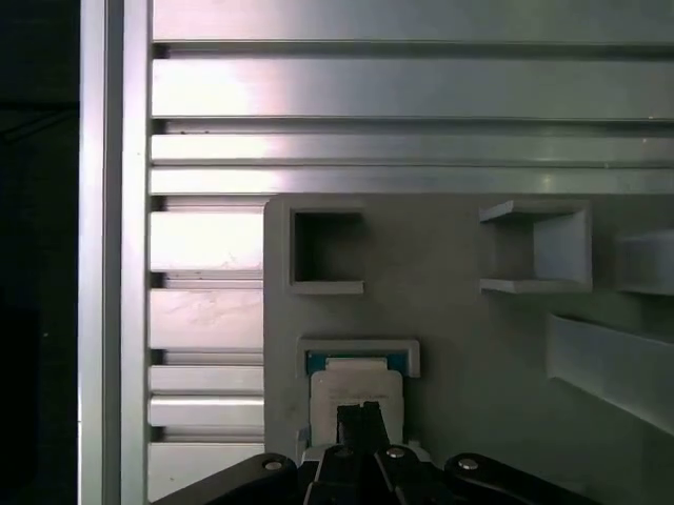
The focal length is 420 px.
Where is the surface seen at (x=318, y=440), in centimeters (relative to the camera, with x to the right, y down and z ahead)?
(-0.8, 8.4, 19.1)

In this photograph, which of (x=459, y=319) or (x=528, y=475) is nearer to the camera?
(x=528, y=475)

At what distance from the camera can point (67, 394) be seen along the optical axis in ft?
3.461

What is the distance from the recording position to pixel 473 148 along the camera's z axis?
0.709 feet

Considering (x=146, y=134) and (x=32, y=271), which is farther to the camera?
(x=32, y=271)

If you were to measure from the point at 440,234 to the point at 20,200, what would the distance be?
3.983ft

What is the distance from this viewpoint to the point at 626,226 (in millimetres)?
209

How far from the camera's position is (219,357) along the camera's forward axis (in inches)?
8.53

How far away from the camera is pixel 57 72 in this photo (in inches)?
41.67

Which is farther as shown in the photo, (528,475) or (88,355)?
(88,355)

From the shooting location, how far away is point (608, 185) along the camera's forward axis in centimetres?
21.5

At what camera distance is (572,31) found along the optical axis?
0.215 m

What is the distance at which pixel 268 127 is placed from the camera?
21.7 cm

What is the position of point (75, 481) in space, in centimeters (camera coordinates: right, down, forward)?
(-66.1, 57.3, 105.3)

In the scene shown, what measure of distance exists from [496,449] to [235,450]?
13.2cm

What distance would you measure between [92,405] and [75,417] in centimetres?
105.1

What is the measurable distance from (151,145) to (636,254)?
0.811ft
